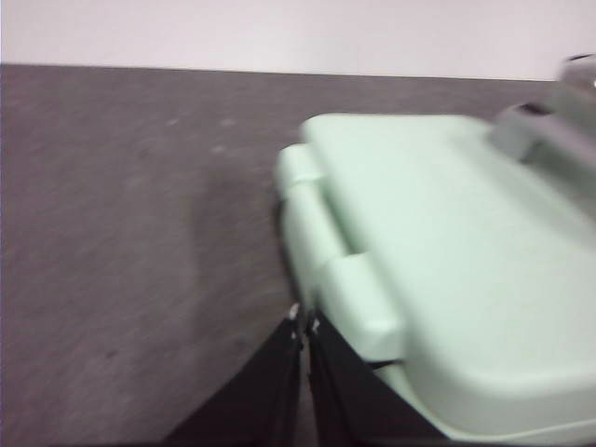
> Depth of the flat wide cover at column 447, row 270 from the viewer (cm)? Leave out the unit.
20.1
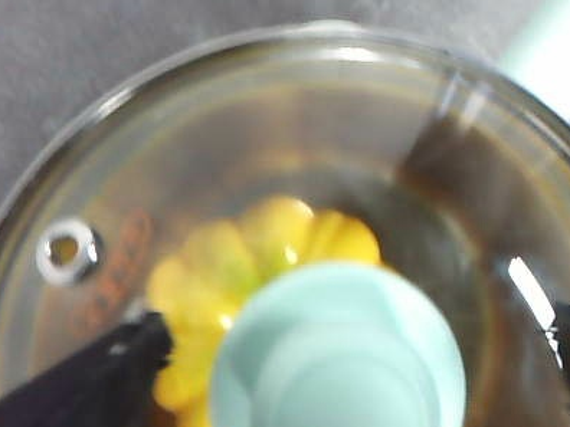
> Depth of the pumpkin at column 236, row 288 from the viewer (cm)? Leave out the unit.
15.4
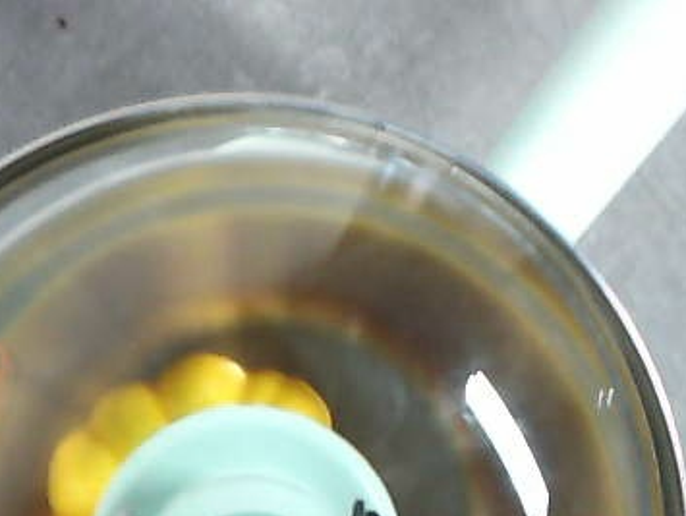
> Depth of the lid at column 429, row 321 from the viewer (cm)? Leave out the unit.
16.6
